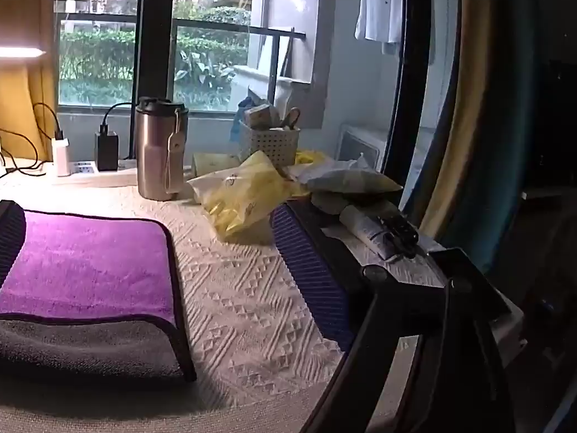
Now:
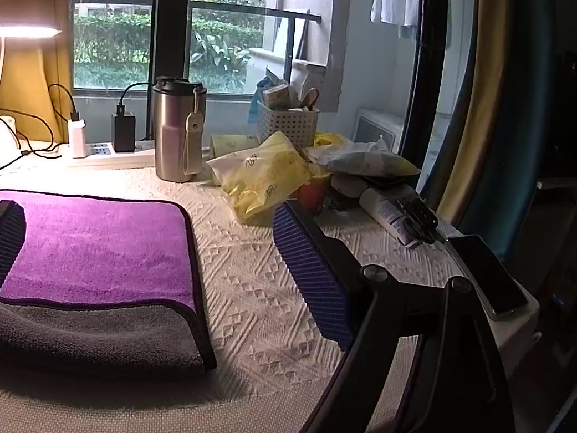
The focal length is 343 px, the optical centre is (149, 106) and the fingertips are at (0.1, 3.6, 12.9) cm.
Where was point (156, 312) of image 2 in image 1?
[138, 327]
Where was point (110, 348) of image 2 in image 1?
[92, 360]
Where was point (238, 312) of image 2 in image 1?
[217, 327]
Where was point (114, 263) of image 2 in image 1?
[96, 279]
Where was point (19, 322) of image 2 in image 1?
[5, 336]
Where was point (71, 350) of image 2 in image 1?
[55, 362]
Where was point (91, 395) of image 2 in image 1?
[75, 405]
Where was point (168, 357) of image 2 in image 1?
[149, 370]
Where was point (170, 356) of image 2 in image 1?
[152, 369]
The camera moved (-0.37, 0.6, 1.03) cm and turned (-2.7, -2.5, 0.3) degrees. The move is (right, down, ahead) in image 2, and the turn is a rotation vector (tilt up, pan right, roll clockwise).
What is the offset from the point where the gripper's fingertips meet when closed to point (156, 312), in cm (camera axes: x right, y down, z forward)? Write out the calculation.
Same point in image 1: (138, 327)
Lens distortion: too large to triangulate
Depth by eye ≈ 27.2 cm
Right of the camera ≈ 0.7 cm
Down from the camera ≈ 18.9 cm
From the fingertips = (right, down, depth) − fingertips = (0.7, 18.9, 27.2) − (0.1, 3.6, 12.9) = (0.6, 15.3, 14.3) cm
Would closing now pinch that exact spot? no
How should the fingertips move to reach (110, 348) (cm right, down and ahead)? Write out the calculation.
Same point in image 1: (92, 360)
Lens distortion: too large to triangulate
Depth by eye ≈ 21.4 cm
Right of the camera ≈ -3.0 cm
Down from the camera ≈ 18.6 cm
From the fingertips = (right, down, depth) − fingertips = (-3.0, 18.6, 21.4) − (0.1, 3.6, 12.9) = (-3.1, 15.0, 8.5) cm
Would closing now pinch that exact spot? no
